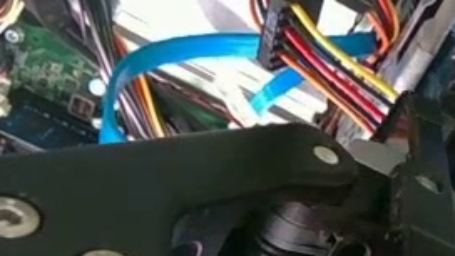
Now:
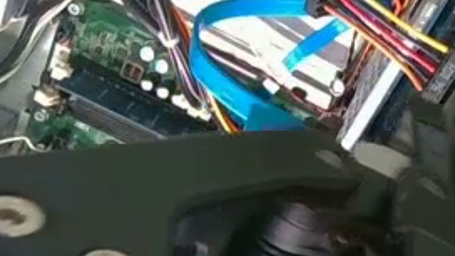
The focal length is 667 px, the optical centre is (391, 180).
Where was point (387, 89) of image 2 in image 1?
hidden
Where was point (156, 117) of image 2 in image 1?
hidden
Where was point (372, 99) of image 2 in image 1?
hidden
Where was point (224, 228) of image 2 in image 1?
on the gripper
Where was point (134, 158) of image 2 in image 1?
on the gripper
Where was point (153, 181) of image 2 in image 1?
on the gripper
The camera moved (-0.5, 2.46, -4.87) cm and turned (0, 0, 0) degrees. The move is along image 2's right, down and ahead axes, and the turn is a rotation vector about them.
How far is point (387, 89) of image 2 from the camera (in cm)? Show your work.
In image 1: hidden, so can't triangulate
Depth: about 22.8 cm
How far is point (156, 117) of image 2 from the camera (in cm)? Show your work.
In image 1: hidden, so can't triangulate
Depth: about 36.0 cm
